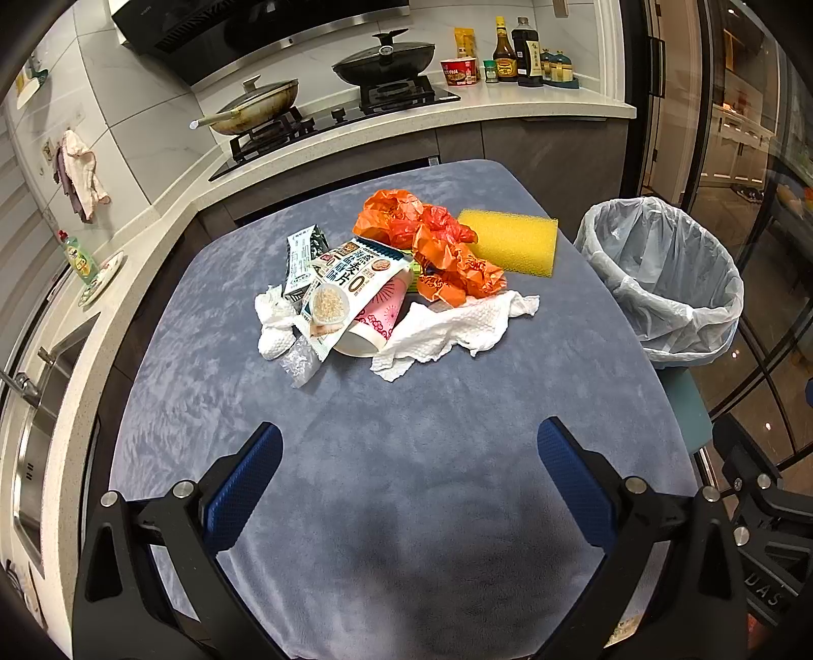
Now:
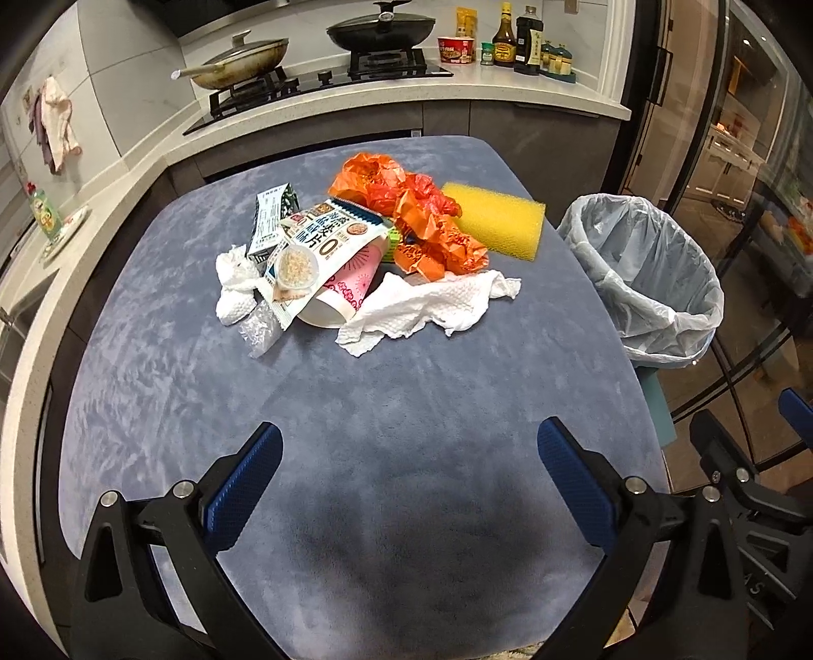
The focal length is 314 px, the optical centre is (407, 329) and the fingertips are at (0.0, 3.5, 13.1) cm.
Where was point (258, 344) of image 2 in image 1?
[299, 375]
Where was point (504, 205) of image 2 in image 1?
[519, 225]
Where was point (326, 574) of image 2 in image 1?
[365, 581]
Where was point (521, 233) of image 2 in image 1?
[537, 251]
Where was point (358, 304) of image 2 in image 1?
[388, 334]
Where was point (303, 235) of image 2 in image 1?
[332, 274]
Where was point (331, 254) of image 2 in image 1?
[359, 290]
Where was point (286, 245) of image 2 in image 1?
[318, 285]
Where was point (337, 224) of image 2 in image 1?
[362, 261]
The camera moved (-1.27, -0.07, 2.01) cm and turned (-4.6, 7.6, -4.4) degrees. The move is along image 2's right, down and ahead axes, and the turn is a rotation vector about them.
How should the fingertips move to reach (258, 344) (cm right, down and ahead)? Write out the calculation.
In image 1: (299, 375)
Lens distortion: small
Corrected for the turn = (299, 375) rotated by (4.6, -7.6, 4.4) degrees = (249, 341)
Parallax in x = 249 - 258 = -9 px, too small to triangulate
Depth by eye ≈ 22.9 cm
Right of the camera ≈ -11.8 cm
Down from the camera ≈ 1.1 cm
Offset = (right, down, depth) - fingertips = (-11.8, 1.1, 22.9) - (0.0, 3.5, 13.1) = (-11.8, -2.4, 9.8) cm
Between the fingers? no
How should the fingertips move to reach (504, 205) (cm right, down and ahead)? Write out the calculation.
In image 1: (519, 225)
Lens distortion: small
Corrected for the turn = (519, 225) rotated by (4.6, -7.6, 4.4) degrees = (485, 208)
Parallax in x = 485 - 504 = -19 px
Pixels from centre = 485 - 407 = 78 px
Depth = (focal length * move right - pixels from centre * move ahead) / parallax = (314 * (-1.27) - 78 * 2.01) / (-19) = (-398.78 - 156.78) / (-19) = -555.56 / (-19) = 29.2 cm
Right of the camera ≈ 10.0 cm
Down from the camera ≈ -12.8 cm
Offset = (right, down, depth) - fingertips = (10.0, -12.8, 29.2) - (0.0, 3.5, 13.1) = (10.0, -16.3, 16.1) cm
Between the fingers? no
